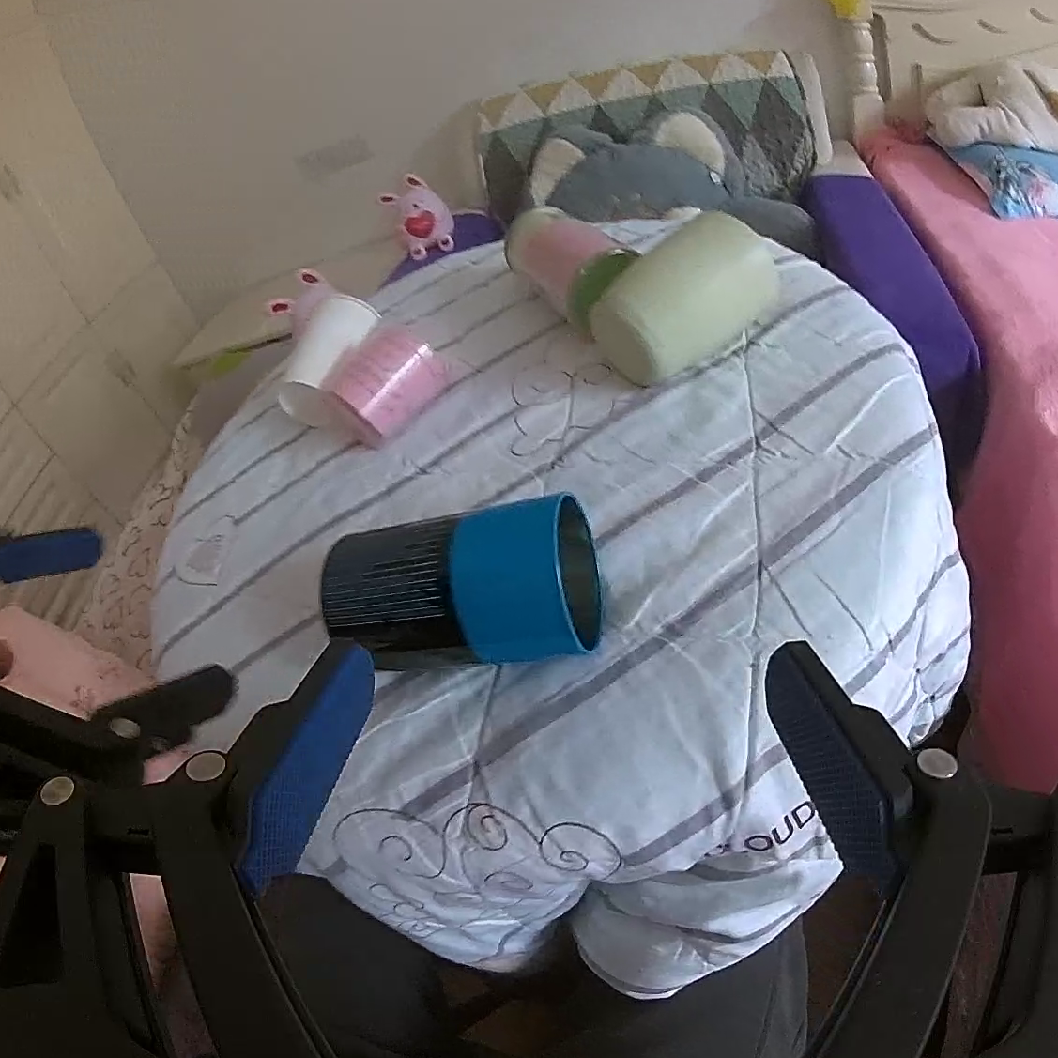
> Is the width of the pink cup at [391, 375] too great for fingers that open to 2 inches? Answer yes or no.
yes
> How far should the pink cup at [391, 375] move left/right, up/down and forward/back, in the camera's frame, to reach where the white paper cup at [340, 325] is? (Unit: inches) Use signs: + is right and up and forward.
[-2.4, +2.1, +2.1]
